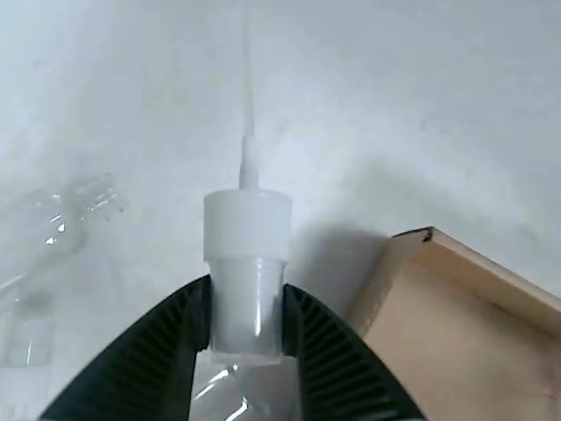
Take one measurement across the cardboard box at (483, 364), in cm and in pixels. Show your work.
Real size ≈ 11.2 cm
Edge pixels: (358, 293), (559, 407)
Size in the image = √((559 - 358)² + (407 - 293)²) = 231 px
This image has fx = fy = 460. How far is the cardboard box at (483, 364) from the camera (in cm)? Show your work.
Depth = focal length × real size / size in the image = 460 × 11.2 / 231 = 22.3 cm
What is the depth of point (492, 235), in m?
0.225
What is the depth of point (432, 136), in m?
0.227
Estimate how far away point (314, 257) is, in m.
0.224
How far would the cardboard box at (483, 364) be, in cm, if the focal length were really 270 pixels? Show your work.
Depth = focal length × real size / size in the image = 270 × 11.2 / 231 = 13.1 cm
